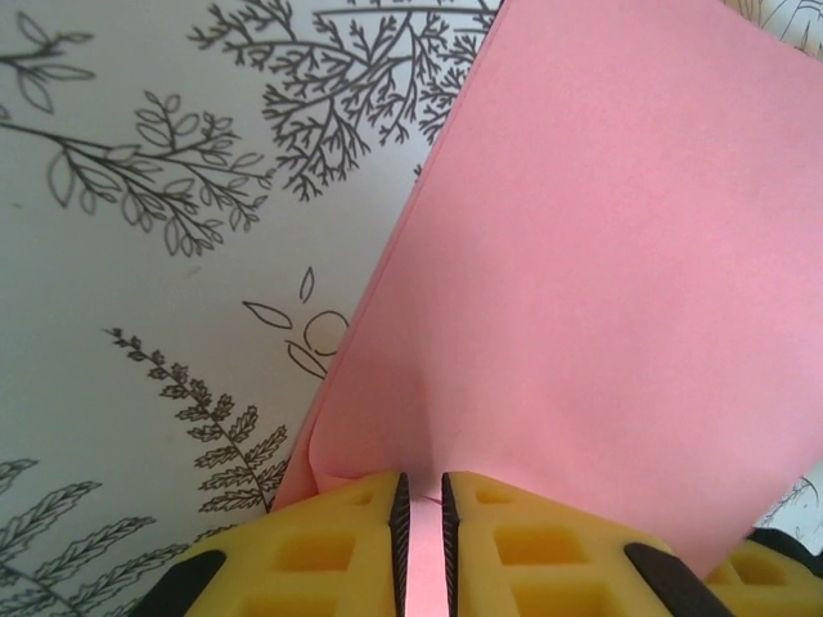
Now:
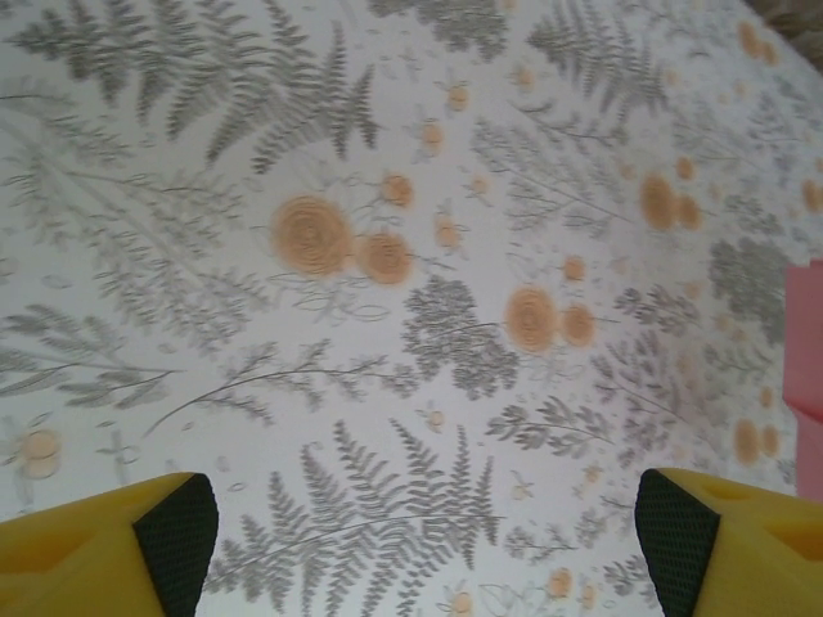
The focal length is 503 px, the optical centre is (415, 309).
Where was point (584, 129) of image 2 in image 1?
out of view
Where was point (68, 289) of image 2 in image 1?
out of view
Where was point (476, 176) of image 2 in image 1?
out of view
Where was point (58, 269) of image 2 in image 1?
out of view
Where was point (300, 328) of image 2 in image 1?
out of view
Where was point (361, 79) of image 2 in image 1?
out of view
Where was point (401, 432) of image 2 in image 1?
[170, 383]
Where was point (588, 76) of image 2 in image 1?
out of view
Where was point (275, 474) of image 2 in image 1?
out of view
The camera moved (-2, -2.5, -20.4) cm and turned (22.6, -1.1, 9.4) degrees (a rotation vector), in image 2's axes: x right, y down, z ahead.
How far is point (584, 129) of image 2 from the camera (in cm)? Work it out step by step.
In image 1: out of view, so can't triangulate
Depth by eye ≈ 36.3 cm
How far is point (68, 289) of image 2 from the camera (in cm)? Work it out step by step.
In image 1: out of view, so can't triangulate
Depth by eye ≈ 19.5 cm
